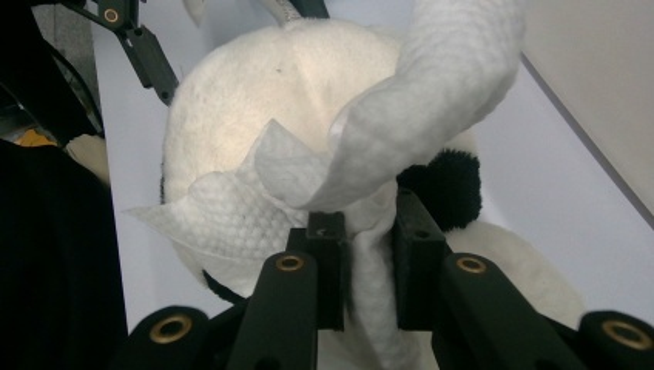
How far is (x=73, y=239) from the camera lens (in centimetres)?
28.8

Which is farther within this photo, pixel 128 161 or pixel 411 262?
pixel 128 161

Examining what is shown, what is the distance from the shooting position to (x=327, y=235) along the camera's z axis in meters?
0.077

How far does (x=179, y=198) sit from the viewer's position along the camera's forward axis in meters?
0.109

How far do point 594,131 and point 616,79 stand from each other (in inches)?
1.53

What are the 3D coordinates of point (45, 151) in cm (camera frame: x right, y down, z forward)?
(-29.2, -3.4, 34.6)

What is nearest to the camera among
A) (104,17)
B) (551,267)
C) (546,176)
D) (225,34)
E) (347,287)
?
(347,287)

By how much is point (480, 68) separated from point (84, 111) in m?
0.634

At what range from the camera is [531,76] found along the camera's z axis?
0.271 m

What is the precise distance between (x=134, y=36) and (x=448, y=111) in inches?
5.50

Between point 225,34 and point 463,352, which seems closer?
point 463,352

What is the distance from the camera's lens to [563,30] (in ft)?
0.748

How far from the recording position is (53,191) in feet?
0.992

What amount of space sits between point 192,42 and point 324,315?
30.5cm

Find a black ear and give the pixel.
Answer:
(443,185)

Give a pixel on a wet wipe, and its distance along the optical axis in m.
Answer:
(370, 154), 0.070 m

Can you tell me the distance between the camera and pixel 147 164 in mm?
252

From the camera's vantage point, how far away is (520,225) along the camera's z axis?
21.7 cm

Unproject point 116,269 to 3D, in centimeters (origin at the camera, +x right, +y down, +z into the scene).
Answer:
(-19.2, 7.7, 30.4)
